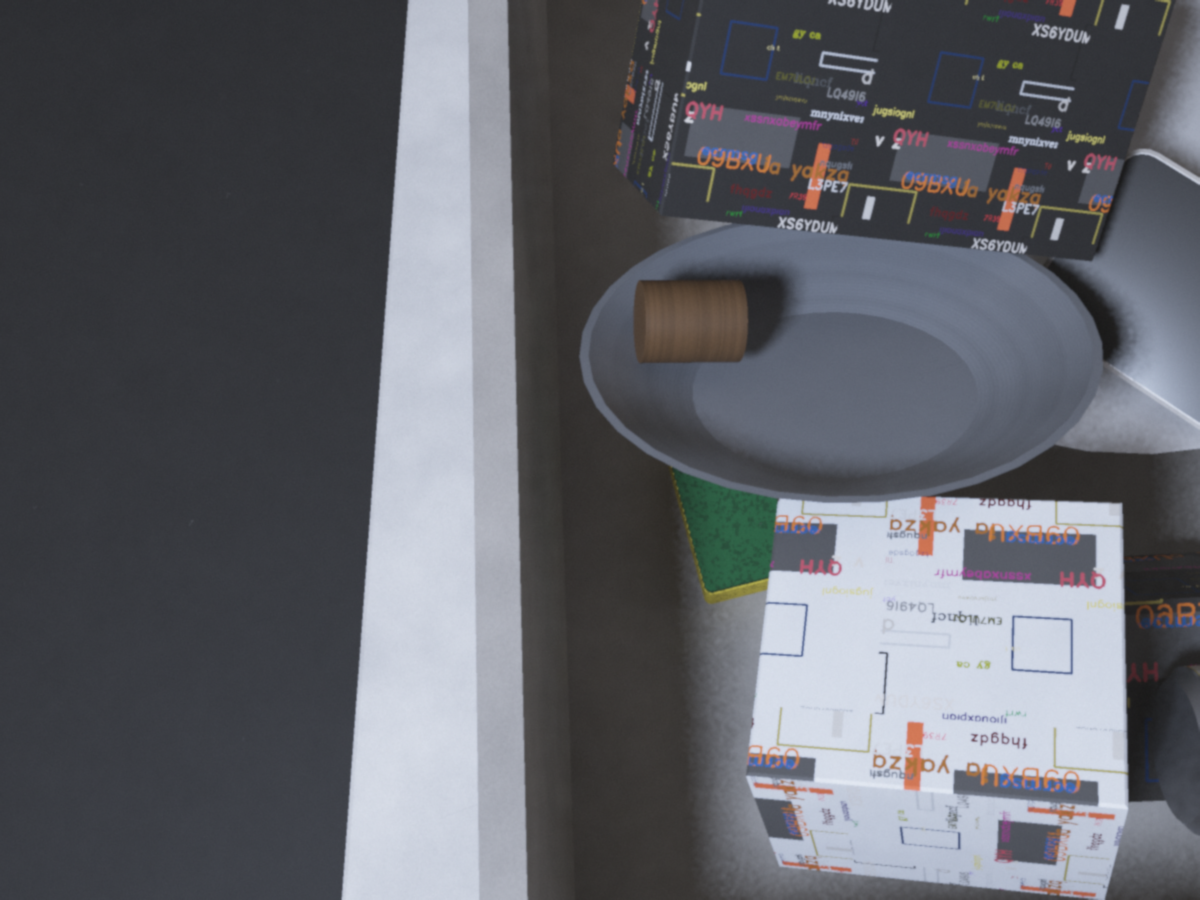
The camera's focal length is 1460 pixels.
width across the cylinder at [690, 321] ... 1 in
farther from lens, the plate at [852, 366] or the box at [945, 692] ... the plate
measured distance the box at [945, 692] to the cylinder at [690, 321] ... 6 in
the cylinder at [690, 321] range from camera ... 19 in
